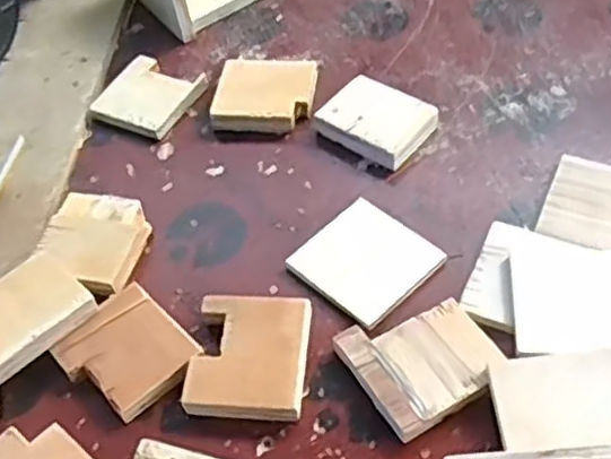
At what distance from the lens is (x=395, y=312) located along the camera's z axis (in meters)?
0.58

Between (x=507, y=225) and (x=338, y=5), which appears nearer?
(x=507, y=225)

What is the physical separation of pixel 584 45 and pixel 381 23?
0.20 meters

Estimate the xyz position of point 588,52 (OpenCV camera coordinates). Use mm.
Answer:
(263, -164, 739)

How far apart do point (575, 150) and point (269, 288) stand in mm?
290

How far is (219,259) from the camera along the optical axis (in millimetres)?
633

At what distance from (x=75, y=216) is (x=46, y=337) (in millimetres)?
130

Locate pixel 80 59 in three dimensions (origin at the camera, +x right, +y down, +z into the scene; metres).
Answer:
(-0.233, -0.176, 0.797)

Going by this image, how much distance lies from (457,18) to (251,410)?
0.46 m

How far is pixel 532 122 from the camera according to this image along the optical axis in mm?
698

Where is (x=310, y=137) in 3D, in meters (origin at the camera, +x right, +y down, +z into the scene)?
(0.004, -0.084, 0.708)

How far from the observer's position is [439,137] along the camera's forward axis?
696 mm

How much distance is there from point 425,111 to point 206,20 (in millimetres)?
267

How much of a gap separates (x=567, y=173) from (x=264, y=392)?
309mm

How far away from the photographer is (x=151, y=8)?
0.84m

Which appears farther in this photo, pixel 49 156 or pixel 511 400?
pixel 49 156

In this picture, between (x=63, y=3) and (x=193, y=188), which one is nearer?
(x=193, y=188)

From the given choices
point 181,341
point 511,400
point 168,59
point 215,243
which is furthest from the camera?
point 168,59

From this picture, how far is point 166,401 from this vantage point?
1.803 feet

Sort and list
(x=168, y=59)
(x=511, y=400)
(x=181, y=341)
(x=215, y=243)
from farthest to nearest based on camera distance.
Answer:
(x=168, y=59) > (x=215, y=243) > (x=181, y=341) > (x=511, y=400)

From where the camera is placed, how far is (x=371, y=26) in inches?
31.25

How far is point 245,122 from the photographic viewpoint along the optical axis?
715 mm

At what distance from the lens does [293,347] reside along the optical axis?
0.55 meters
